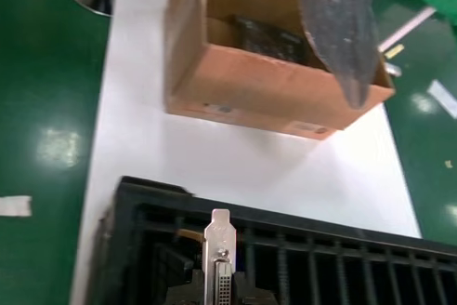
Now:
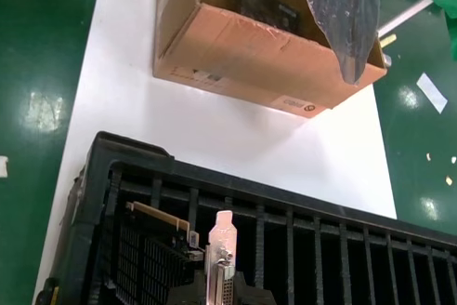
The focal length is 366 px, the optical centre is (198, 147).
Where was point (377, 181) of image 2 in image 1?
[396, 198]
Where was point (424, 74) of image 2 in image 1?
[435, 81]
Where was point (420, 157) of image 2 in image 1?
[439, 165]
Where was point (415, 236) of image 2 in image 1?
[440, 254]
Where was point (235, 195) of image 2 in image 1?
[254, 226]
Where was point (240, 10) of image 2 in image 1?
[245, 43]
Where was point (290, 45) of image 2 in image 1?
[296, 75]
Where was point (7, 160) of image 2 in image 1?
[30, 199]
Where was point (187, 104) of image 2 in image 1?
[201, 137]
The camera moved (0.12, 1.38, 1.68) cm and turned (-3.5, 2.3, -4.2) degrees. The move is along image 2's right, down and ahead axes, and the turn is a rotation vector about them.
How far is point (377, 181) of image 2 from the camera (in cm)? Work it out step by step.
Match in image 1: (396, 198)
Lens distortion: small
With the camera's turn undone = (396, 198) rotated by (3.5, -2.3, 4.2) degrees = (373, 188)
Disparity in y = 188 - 181 = 7 px, too small to triangulate
Depth by eye ≈ 67.8 cm
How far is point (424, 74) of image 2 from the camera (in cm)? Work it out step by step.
Match in image 1: (435, 81)
Lens distortion: small
With the camera's turn undone = (435, 81) rotated by (3.5, -2.3, 4.2) degrees = (422, 76)
Disparity in x = 422 - 424 = -2 px, too small to triangulate
Depth by eye ≈ 242.4 cm
